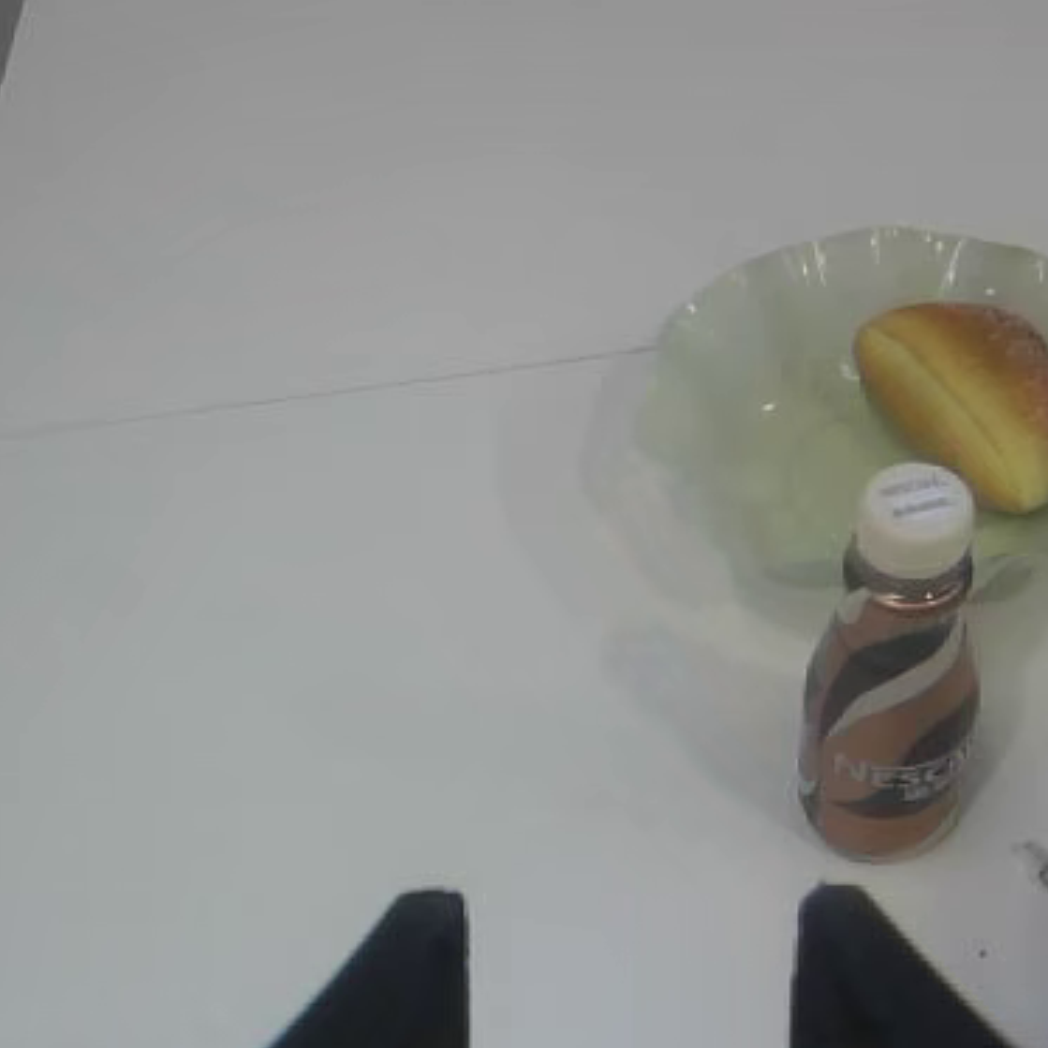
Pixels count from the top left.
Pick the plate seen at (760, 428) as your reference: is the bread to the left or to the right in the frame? right
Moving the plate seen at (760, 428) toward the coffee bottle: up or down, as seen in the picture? down
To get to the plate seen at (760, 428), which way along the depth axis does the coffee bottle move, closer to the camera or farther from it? farther
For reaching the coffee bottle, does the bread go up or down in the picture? down
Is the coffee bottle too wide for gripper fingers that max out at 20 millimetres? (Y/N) Y
